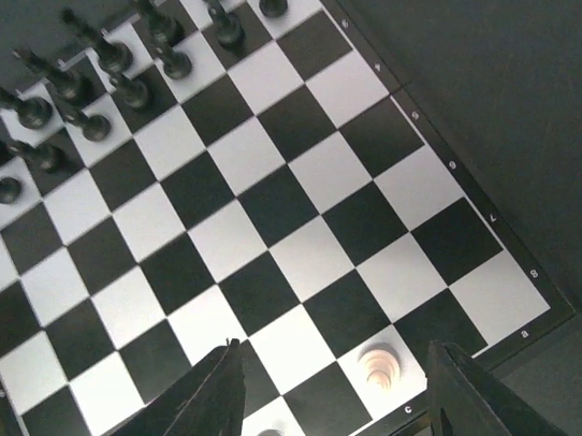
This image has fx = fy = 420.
gap fingertips the board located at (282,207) ... 12.8 cm.
gripper lateral delta to the white pawn located at (378,363) ... Right 2.1 cm.
